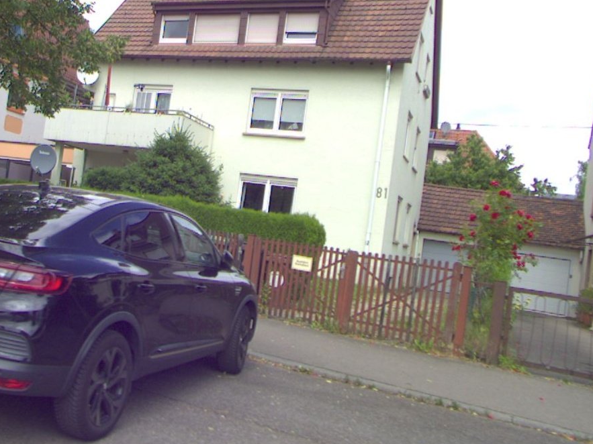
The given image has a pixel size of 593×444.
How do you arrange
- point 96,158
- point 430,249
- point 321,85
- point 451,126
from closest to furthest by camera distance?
point 321,85 < point 96,158 < point 430,249 < point 451,126

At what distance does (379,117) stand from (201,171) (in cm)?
585

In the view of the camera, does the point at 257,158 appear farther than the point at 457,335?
Yes

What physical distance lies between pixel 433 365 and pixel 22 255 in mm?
6290

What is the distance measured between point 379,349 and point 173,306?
471 centimetres

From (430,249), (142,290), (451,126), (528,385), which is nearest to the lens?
(142,290)

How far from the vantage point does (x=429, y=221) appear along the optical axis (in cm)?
2939

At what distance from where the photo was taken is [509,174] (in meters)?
37.0

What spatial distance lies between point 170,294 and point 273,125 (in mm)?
17037

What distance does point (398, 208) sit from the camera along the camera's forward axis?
77.5 ft

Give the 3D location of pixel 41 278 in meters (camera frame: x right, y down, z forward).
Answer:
(-1.44, 0.31, 3.56)

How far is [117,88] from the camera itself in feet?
77.1

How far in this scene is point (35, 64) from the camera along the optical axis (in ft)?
41.0

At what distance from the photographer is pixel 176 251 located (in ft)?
17.0

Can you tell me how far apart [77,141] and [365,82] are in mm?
9361

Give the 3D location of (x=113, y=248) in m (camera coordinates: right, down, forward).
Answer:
(-1.24, 0.18, 4.36)

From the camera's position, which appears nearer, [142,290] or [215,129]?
[142,290]

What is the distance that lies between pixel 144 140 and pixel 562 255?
1687 cm

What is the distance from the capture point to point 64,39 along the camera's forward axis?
1224cm

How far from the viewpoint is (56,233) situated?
3.87 m

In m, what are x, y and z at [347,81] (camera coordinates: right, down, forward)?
(1.51, -4.24, 21.28)

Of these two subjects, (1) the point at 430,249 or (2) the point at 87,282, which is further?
(1) the point at 430,249

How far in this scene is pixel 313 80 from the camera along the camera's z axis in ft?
70.7
